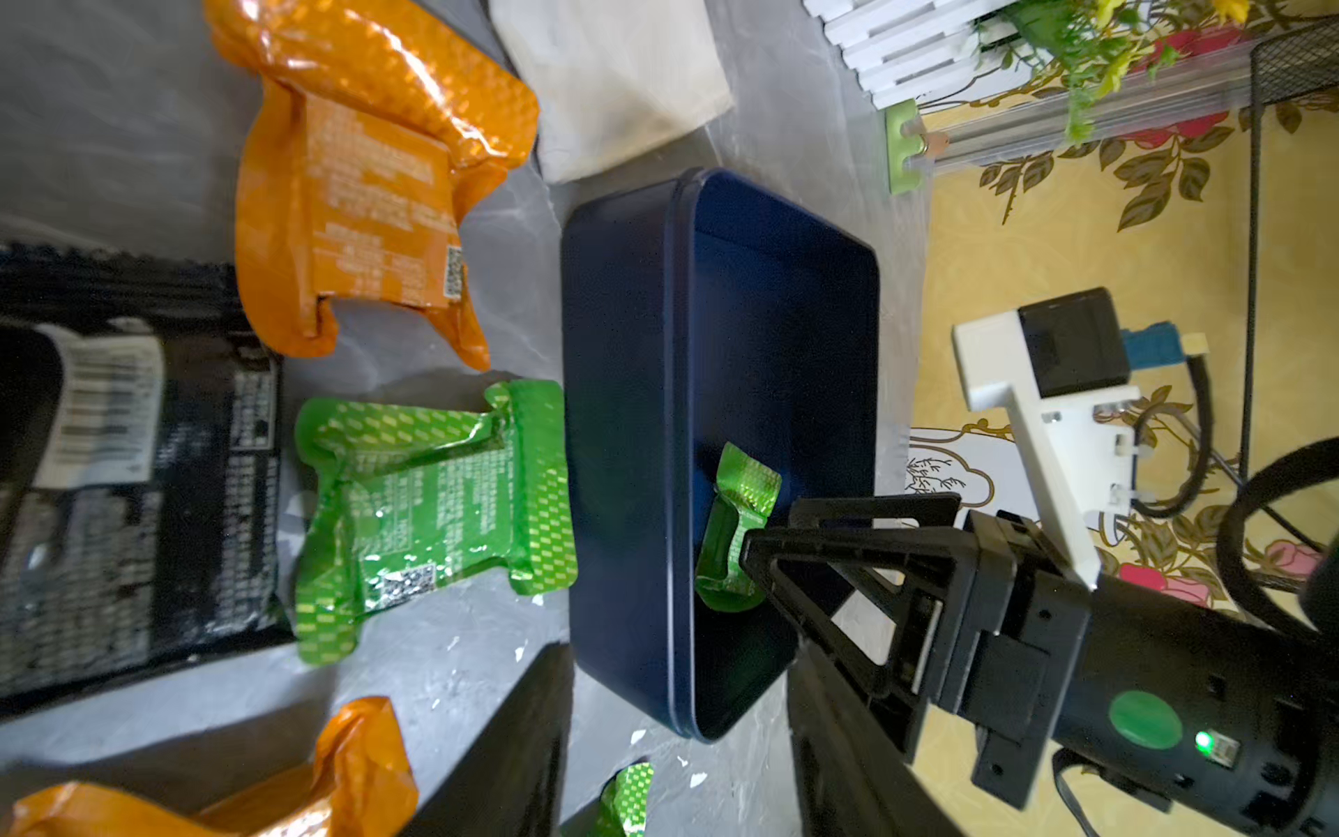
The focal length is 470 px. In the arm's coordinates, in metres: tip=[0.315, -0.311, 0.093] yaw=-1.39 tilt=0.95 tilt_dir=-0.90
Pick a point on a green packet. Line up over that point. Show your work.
Green packet: at (439, 486)
Going straight down, the gripper lands at: (491, 575)
Offset right in the picture ~ -0.011 m
Offset up in the picture ~ 0.027 m
Picture right, in the arm's axes = (cos(yaw), sin(yaw)) = (cos(-1.39), sin(-1.39)) = (0.180, -0.984)
Picture up, in the arm's axes = (-sin(yaw), cos(yaw)) = (0.984, 0.180)
Move = offset right * picture right + offset up * picture up = -0.011 * (0.180, -0.984) + 0.027 * (0.984, 0.180) = (0.025, 0.016) m
Target = tip + move = (0.315, -0.311) + (0.025, 0.016) = (0.340, -0.295) m
Length of the move = sqrt(0.025**2 + 0.016**2) = 0.030 m
Already lined up (within 0.02 m)? 0.030 >= 0.02, so no
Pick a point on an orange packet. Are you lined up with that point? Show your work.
Orange packet: at (392, 129)
Going straight down, the gripper lands at: (491, 575)
Offset right in the picture ~ -0.020 m
Offset up in the picture ~ 0.114 m
Picture right, in the arm's axes = (cos(yaw), sin(yaw)) = (cos(-1.39), sin(-1.39)) = (0.180, -0.984)
Picture up, in the arm's axes = (-sin(yaw), cos(yaw)) = (0.984, 0.180)
Move = offset right * picture right + offset up * picture up = -0.020 * (0.180, -0.984) + 0.114 * (0.984, 0.180) = (0.109, 0.040) m
Target = tip + move = (0.315, -0.311) + (0.109, 0.040) = (0.424, -0.271) m
Length of the move = sqrt(0.109**2 + 0.040**2) = 0.116 m
Lined up (within 0.02 m)? 0.116 >= 0.02, so no
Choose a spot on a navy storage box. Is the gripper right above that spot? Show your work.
Navy storage box: at (718, 291)
Going straight down, the gripper lands at: (491, 575)
Offset right in the picture ~ 0.139 m
Offset up in the picture ~ 0.095 m
Picture right, in the arm's axes = (cos(yaw), sin(yaw)) = (cos(-1.39), sin(-1.39)) = (0.180, -0.984)
Picture up, in the arm's axes = (-sin(yaw), cos(yaw)) = (0.984, 0.180)
Move = offset right * picture right + offset up * picture up = 0.139 * (0.180, -0.984) + 0.095 * (0.984, 0.180) = (0.118, -0.120) m
Target = tip + move = (0.315, -0.311) + (0.118, -0.120) = (0.433, -0.431) m
Length of the move = sqrt(0.118**2 + (-0.120)**2) = 0.168 m
Lined up (within 0.02 m)? 0.168 >= 0.02, so no
